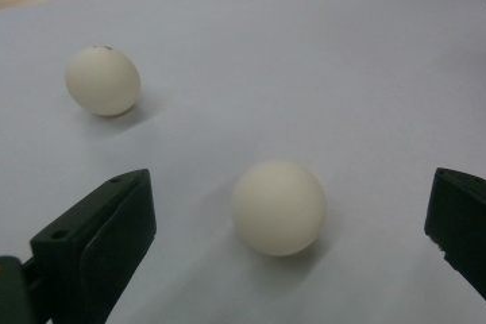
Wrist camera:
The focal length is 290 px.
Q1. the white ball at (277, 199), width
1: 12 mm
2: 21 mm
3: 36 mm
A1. 3

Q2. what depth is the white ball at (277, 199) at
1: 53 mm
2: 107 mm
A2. 2

